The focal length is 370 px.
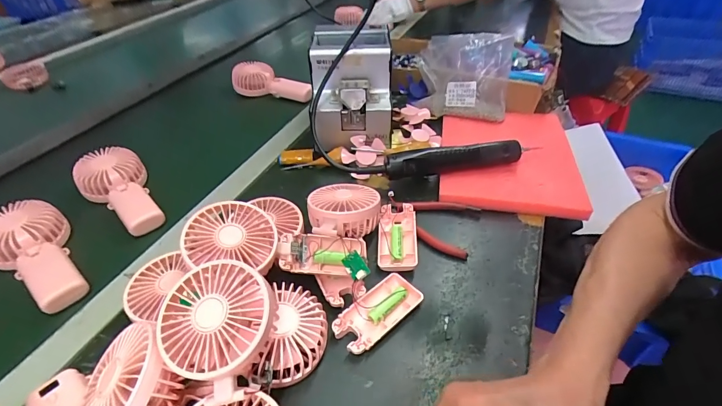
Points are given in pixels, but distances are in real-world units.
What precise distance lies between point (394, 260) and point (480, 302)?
10.3 cm

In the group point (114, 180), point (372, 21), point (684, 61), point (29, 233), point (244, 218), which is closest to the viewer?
point (244, 218)

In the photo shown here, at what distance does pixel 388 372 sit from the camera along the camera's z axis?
0.345 metres

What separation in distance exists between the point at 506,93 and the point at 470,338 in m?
0.418

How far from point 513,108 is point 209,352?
0.579m

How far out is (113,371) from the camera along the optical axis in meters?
0.290

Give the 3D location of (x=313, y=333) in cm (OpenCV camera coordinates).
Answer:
(-4.2, 11.7, 33.3)

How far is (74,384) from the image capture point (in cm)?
32.8

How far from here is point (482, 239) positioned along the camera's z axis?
18.27 inches

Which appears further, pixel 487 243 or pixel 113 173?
pixel 113 173

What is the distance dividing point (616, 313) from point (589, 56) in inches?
36.94

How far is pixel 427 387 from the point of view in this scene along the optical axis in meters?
0.336

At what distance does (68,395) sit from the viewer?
0.319 metres

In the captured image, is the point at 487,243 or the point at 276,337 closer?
the point at 276,337

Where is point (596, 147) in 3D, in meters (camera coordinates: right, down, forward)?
(0.543, -0.128, 0.860)

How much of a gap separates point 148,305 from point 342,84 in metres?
0.377

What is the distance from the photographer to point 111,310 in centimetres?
40.2

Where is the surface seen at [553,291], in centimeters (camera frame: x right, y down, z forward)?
(29.8, 13.7, 57.8)

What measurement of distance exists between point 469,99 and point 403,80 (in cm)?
15.8

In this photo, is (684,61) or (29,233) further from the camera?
(684,61)

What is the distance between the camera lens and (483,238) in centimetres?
46.6

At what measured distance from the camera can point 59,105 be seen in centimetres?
85.3

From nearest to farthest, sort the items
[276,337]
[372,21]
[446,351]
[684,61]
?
1. [276,337]
2. [446,351]
3. [372,21]
4. [684,61]
